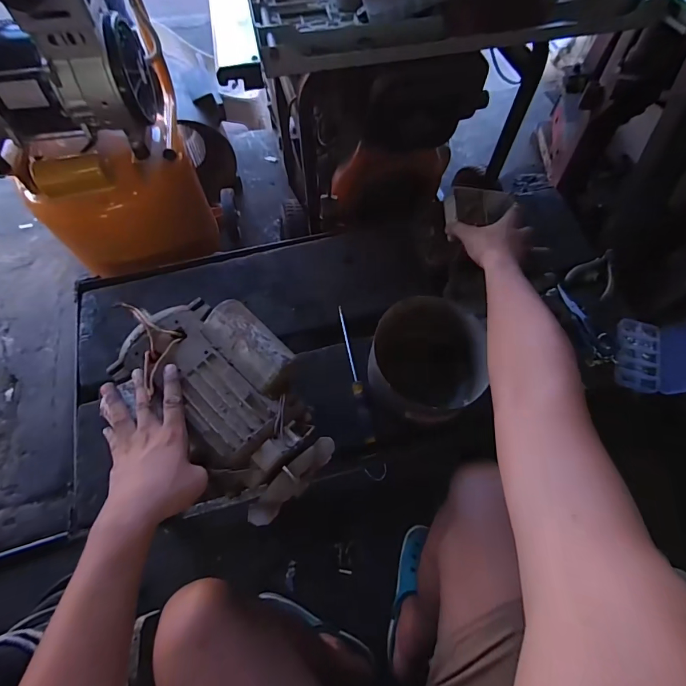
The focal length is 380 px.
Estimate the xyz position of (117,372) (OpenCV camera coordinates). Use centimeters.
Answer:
(-29.6, 3.9, 50.2)

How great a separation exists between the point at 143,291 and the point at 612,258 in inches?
35.80

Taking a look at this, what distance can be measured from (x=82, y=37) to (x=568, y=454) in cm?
80.7

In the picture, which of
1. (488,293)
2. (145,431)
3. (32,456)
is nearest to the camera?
(145,431)

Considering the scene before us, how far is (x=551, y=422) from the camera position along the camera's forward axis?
1.128ft

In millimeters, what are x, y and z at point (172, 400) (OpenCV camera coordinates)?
(-197, 66, 441)

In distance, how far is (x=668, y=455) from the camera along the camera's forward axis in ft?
3.11

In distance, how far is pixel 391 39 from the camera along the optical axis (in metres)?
0.60

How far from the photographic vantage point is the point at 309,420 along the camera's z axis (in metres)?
0.56

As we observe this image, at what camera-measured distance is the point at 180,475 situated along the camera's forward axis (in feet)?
1.27

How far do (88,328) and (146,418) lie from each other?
0.35 metres

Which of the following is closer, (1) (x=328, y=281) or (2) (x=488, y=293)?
(2) (x=488, y=293)

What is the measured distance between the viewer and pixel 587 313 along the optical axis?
0.69 metres

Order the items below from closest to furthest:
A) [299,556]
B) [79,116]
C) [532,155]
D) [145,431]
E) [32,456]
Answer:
[145,431] → [79,116] → [299,556] → [32,456] → [532,155]

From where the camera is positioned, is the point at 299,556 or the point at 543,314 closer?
the point at 543,314

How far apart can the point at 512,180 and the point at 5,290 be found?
5.728ft

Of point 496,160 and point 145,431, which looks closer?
point 145,431

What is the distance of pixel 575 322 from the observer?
2.232 ft

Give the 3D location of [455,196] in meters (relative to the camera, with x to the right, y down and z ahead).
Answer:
(0.193, -0.251, 0.654)

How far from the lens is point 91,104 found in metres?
0.60

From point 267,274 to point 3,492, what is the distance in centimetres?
84.2

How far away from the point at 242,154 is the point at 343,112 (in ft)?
1.92

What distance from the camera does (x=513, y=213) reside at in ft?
2.04
